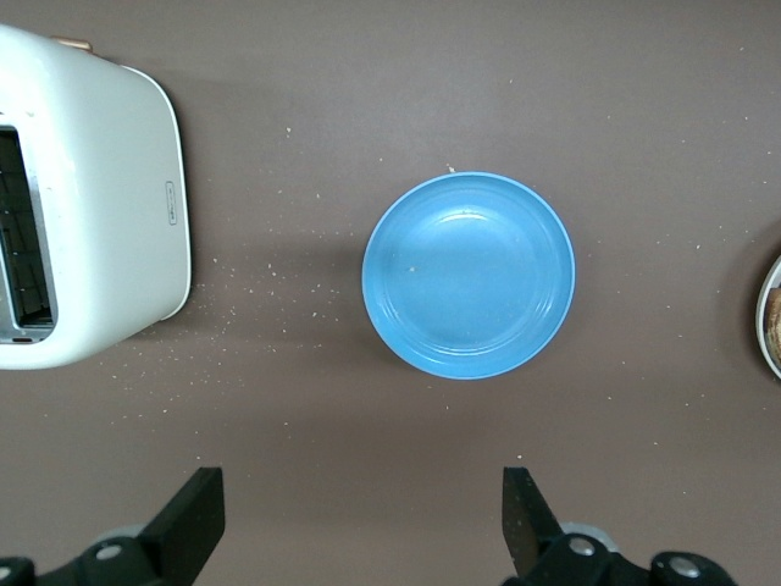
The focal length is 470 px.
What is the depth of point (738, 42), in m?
0.412
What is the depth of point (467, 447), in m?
0.515
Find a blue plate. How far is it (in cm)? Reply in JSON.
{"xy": [469, 275], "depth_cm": 46.0}
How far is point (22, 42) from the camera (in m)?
0.277
